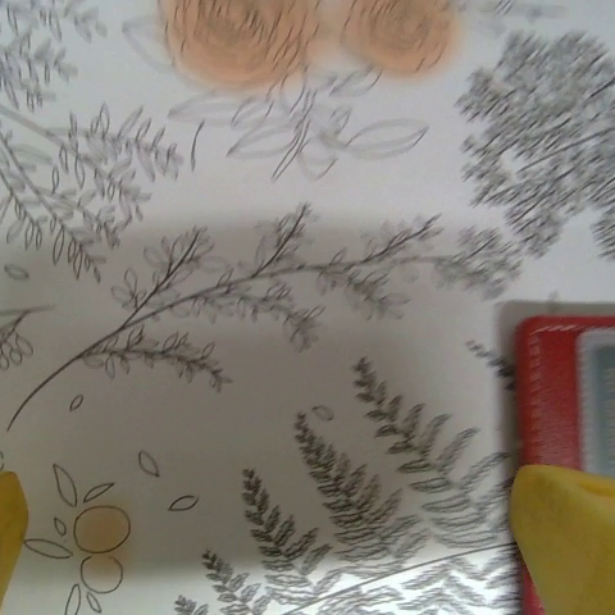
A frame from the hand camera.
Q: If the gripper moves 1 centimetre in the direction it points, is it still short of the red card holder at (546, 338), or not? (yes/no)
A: Yes
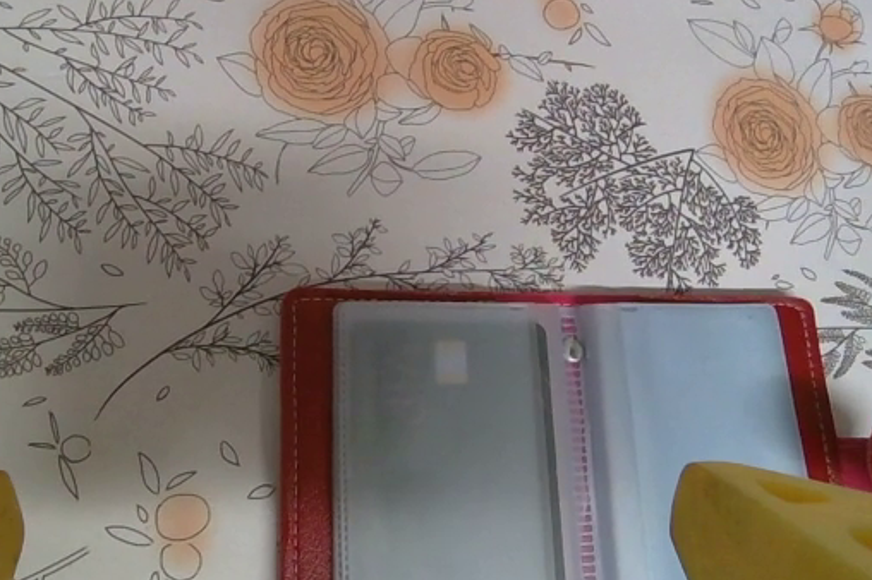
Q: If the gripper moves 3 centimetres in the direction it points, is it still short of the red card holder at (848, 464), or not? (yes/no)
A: Yes
